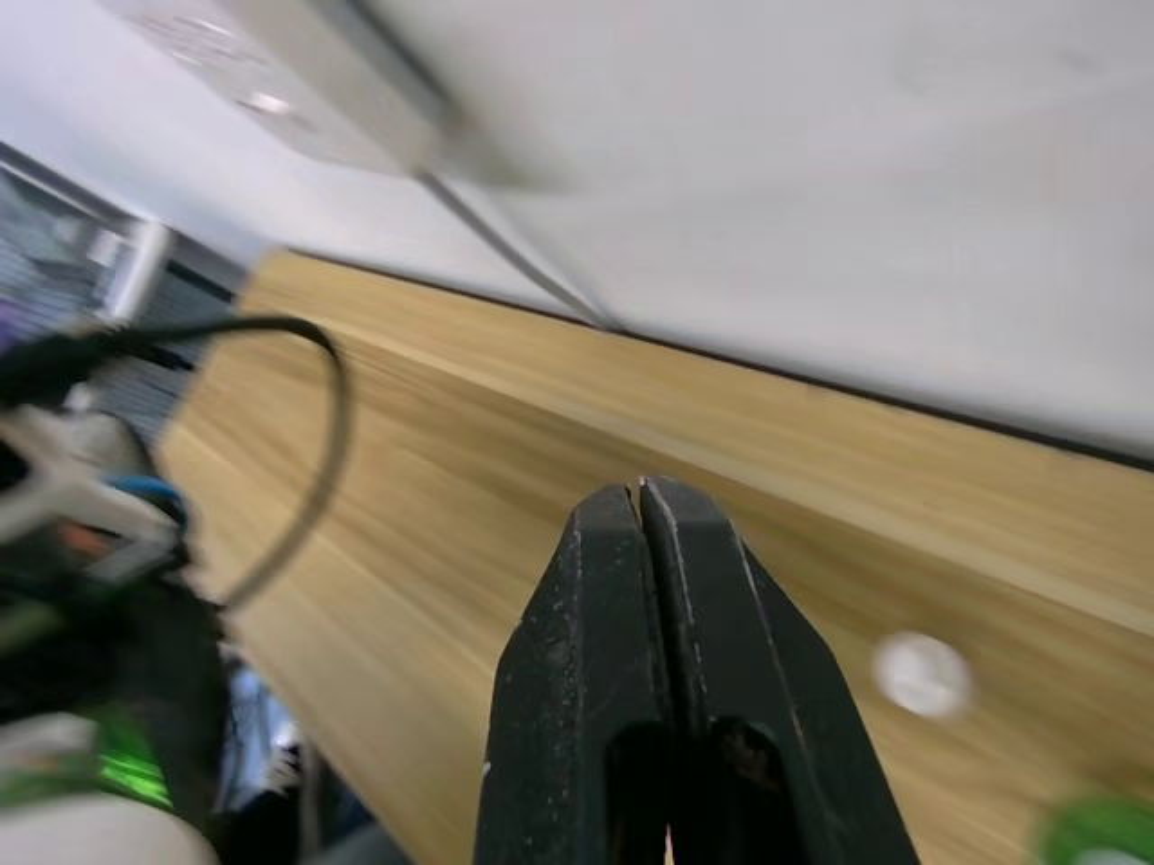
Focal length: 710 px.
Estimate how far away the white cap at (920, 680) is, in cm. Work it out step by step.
Real size ≈ 2.6 cm
Edges: (907, 708), (940, 642)
Size in the image = √((940 - 907)² + (708 - 642)²) = 74 px
Distance = focal length · real size / size in the image = 710 · 2.6 / 74 = 24.9 cm
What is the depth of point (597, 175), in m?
0.271
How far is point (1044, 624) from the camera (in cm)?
23.5
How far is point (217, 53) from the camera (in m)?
0.236
